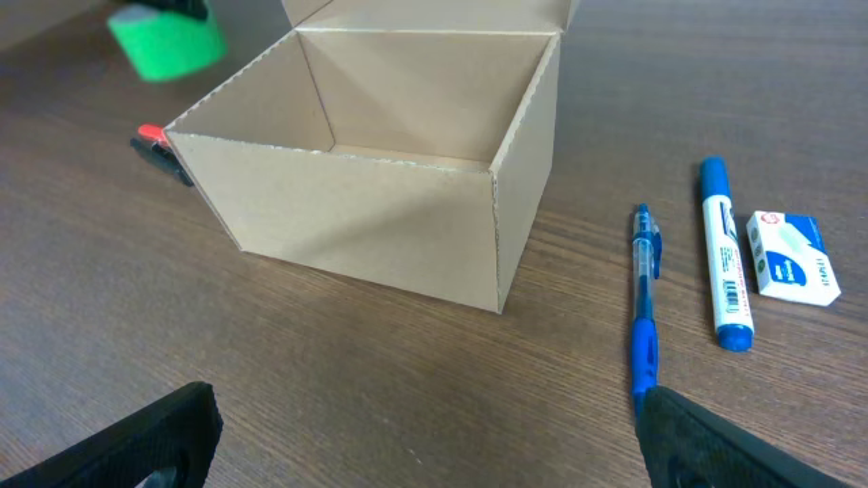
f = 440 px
### Tell me whether the container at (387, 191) is above or below the gripper axis in the wrist view, and how far. Report lengths in mm.
Up: 6 millimeters

### What's the remaining forward stroke to the container? Report lengths in mm.
128 millimeters

### left or right for the container
Left

